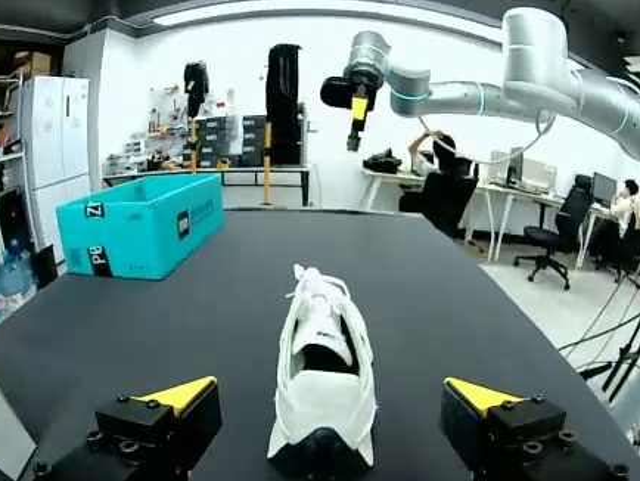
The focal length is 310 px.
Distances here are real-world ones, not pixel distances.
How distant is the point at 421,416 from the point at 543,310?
2.407m

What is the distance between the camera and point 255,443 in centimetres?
24.4

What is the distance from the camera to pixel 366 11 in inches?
104.51

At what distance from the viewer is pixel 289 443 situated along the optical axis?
0.197m

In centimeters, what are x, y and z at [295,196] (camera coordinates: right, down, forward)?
(-26.9, -48.1, 341.7)

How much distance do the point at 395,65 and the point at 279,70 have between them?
187.1cm

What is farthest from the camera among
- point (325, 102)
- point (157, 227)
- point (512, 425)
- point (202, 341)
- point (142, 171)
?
point (142, 171)

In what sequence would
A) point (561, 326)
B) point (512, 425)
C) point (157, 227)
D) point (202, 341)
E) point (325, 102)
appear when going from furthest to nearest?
point (561, 326) > point (325, 102) > point (157, 227) > point (202, 341) > point (512, 425)

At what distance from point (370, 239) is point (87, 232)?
70.1 cm

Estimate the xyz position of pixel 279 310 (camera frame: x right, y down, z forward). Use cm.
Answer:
(-6.4, 10.9, 47.9)

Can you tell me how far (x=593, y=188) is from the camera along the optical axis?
240.5cm

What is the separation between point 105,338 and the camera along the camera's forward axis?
1.193 feet

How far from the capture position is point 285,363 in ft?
0.791

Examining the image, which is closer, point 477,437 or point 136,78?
point 477,437

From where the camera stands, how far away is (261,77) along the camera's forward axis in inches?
118.76

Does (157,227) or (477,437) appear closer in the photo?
(477,437)

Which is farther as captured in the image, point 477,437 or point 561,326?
point 561,326

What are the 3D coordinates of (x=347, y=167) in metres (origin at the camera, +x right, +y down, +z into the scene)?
(0.288, -0.788, 3.287)

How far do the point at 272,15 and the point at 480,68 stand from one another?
2.436 m

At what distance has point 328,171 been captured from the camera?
330.6cm

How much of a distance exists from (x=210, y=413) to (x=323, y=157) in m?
3.316

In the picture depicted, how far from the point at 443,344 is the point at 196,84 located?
285.6 centimetres

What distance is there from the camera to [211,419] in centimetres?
8.9
